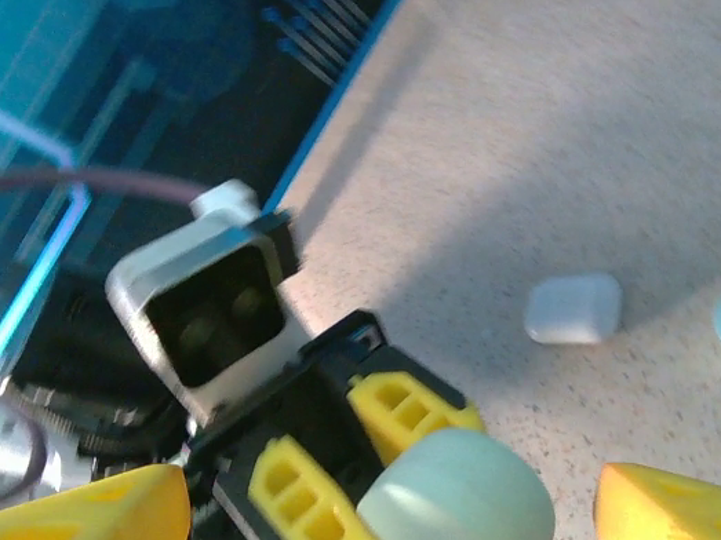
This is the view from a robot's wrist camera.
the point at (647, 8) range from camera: 418 millimeters
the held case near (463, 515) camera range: 110 millimeters
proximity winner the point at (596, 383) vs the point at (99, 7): the point at (596, 383)
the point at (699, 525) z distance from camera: 65 millimeters
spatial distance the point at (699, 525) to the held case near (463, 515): 54 millimeters
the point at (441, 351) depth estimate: 411 millimeters
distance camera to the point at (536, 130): 448 millimeters
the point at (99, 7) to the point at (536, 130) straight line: 550 millimeters
